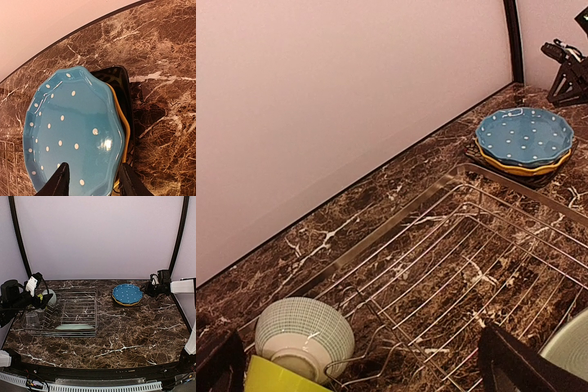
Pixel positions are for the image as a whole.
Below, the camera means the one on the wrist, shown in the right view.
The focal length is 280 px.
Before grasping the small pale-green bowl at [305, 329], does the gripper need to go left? yes
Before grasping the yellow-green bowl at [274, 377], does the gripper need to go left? yes
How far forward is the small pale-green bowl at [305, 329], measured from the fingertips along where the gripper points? 10.8 cm
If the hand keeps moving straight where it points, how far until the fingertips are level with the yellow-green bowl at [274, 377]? 5.5 cm
